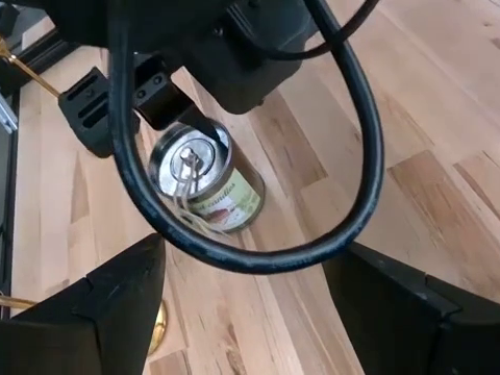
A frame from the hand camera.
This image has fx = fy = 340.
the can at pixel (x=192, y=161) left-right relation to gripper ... left
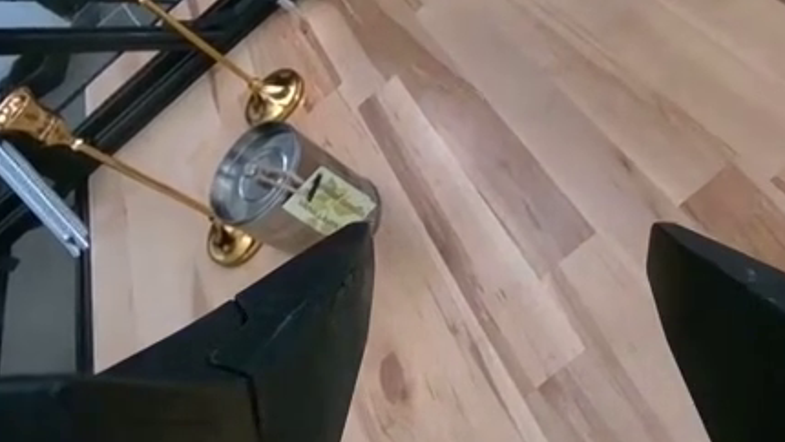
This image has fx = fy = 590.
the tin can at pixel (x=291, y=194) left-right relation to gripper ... left
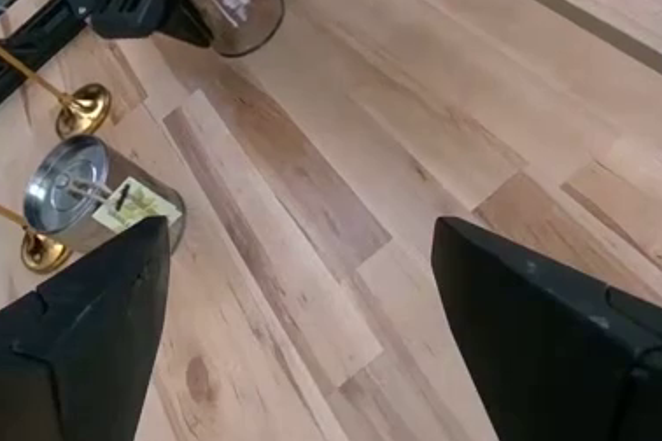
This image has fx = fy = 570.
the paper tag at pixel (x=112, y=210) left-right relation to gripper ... left
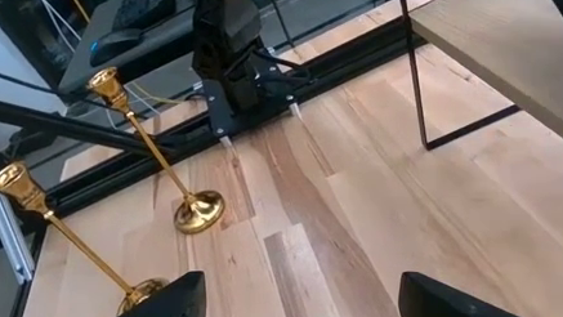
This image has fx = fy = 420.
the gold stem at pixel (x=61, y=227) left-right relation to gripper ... left
